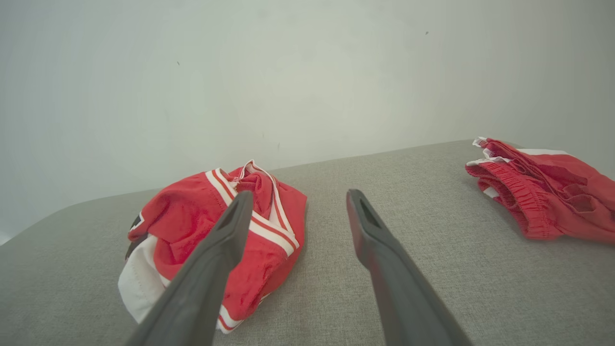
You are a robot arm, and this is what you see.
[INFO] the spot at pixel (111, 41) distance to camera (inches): 21.3
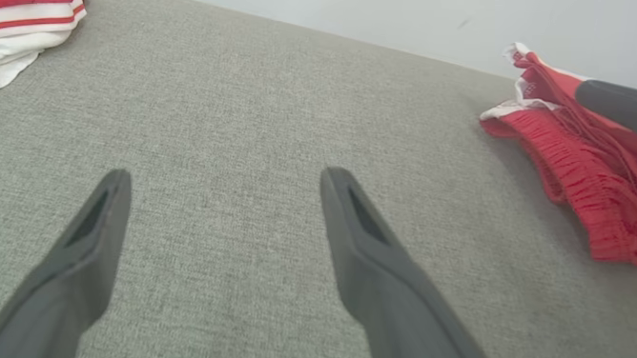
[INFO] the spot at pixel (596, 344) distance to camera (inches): 9.2
